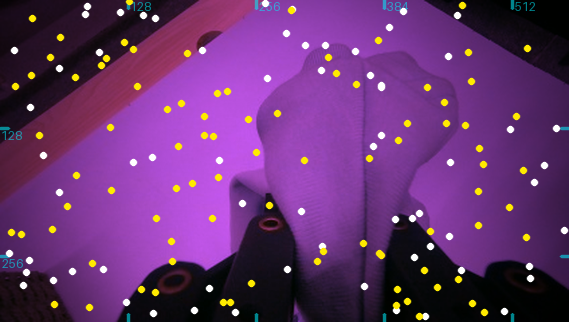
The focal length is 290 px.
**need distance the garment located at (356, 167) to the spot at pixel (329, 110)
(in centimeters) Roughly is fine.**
2 cm.

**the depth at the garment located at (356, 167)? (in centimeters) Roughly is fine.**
8 cm.

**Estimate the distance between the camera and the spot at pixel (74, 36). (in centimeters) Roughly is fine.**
122 cm.

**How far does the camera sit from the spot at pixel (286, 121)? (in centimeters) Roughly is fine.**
9 cm.

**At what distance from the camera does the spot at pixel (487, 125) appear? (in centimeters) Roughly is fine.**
33 cm.

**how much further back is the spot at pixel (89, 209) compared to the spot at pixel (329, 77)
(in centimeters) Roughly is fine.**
25 cm.

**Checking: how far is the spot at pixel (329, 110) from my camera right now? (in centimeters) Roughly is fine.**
8 cm.

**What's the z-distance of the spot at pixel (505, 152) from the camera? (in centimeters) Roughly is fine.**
32 cm.

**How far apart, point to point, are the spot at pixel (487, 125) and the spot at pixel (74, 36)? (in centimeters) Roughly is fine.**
151 cm.

